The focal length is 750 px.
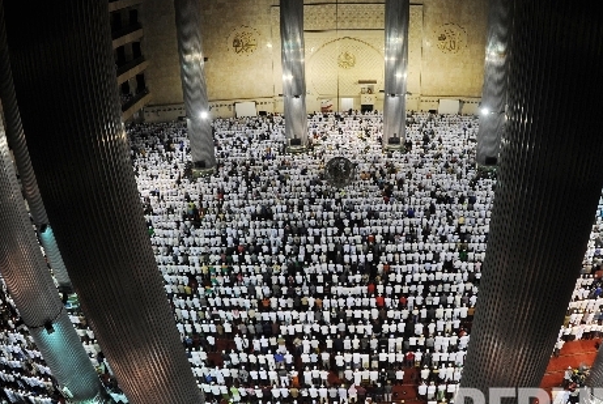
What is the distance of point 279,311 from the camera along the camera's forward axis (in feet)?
88.1

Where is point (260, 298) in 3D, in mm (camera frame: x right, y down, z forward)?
(-1488, 3608, 28114)

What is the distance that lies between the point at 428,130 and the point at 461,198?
38.0 feet

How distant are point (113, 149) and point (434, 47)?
37098 mm

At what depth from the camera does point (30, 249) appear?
22065 millimetres

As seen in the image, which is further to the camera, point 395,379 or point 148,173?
point 148,173

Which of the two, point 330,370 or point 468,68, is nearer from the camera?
point 330,370

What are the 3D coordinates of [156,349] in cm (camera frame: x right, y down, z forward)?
(-308, 316, 1632)

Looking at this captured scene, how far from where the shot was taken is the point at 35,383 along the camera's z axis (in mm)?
24604

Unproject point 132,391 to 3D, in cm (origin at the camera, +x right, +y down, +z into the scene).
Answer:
(-368, 417, 1679)

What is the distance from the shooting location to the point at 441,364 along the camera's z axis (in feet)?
78.2

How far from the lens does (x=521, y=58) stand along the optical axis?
12043 mm

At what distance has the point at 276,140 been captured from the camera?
144ft

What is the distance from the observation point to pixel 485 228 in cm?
3160

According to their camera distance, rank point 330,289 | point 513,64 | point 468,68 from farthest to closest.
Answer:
point 468,68, point 330,289, point 513,64

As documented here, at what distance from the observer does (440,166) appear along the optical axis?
3929 centimetres

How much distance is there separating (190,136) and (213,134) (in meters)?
5.06

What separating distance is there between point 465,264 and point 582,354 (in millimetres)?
5771

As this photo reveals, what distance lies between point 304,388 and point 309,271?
6.54 meters

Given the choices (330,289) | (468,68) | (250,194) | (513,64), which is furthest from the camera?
(468,68)

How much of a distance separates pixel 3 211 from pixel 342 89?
3124 centimetres

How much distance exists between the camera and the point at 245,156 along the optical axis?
1651 inches

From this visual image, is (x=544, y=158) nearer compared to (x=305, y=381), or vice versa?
(x=544, y=158)
